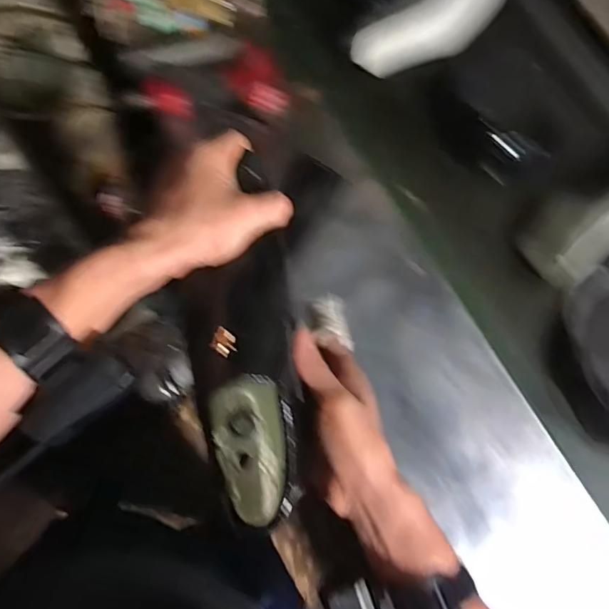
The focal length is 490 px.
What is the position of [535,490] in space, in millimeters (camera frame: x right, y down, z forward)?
(283, 227, 637)

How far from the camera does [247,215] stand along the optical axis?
1.133 ft

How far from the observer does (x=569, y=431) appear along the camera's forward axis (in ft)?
2.31

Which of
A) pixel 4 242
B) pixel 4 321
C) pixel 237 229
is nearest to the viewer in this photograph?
pixel 4 321

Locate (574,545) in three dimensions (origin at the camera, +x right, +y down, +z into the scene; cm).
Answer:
(32.5, 29.0, 63.5)

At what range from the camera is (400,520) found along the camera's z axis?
360mm

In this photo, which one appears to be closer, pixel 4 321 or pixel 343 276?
pixel 4 321

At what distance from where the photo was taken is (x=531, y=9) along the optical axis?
0.78m

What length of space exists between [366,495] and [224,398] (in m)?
0.13

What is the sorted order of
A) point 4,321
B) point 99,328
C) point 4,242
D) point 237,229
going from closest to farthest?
point 4,321
point 99,328
point 237,229
point 4,242

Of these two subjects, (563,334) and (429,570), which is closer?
(429,570)

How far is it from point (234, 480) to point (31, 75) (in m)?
0.88

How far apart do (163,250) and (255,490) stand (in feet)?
0.56

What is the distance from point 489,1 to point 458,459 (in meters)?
0.67

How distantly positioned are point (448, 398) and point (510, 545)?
184 millimetres

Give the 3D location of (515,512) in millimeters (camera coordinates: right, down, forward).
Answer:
(257, 253, 634)

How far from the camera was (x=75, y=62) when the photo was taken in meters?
0.89

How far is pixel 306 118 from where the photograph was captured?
69.1cm

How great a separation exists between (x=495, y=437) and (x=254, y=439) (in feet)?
1.38

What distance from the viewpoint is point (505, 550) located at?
0.63 meters

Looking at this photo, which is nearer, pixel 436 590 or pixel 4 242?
pixel 436 590

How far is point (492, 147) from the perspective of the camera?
0.71 m

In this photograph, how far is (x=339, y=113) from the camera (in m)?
0.69
